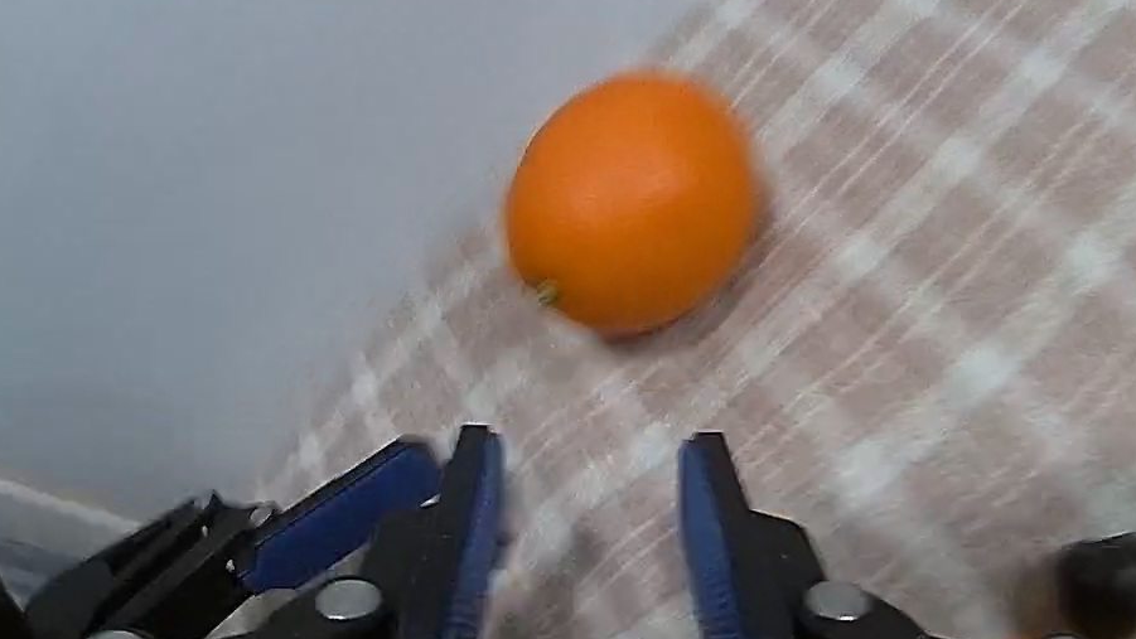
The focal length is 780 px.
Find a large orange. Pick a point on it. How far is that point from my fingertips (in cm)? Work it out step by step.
Where the fingertips would meet: at (591, 471), depth ≈ 12.9 cm
Large orange: at (629, 197), depth ≈ 18.4 cm
Forward = object depth - fingertip depth = 18.4 - 12.9 = 5.5 cm
Right of the fingertips ≈ 1.0 cm
Down from the fingertips ≈ -5.1 cm
Distance = sqrt(forward^2 + right^2 + down^2) = sqrt(5.5^2 + 1.0^2 + (-5.1)^2) = 7.6 cm
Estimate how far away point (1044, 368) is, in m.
0.151
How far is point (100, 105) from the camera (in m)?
0.200
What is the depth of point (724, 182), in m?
0.189
